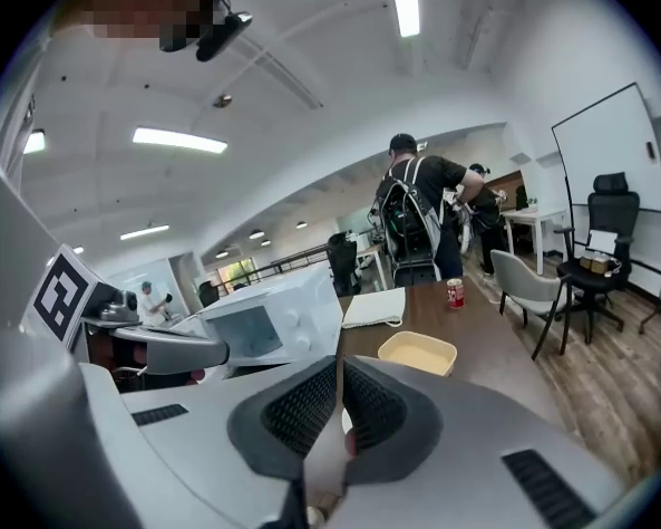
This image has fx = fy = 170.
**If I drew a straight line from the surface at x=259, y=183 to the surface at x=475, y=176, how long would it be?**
122.7 inches

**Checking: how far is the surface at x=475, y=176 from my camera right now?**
24.6 inches

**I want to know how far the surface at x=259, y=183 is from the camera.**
109.8 inches

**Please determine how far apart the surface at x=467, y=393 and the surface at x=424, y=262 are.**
34.7 inches

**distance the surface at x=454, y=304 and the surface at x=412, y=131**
95.5 inches

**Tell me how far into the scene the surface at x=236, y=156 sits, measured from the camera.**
99.2 inches

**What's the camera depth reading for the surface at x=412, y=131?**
70.2 inches

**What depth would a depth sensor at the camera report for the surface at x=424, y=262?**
31.9 inches

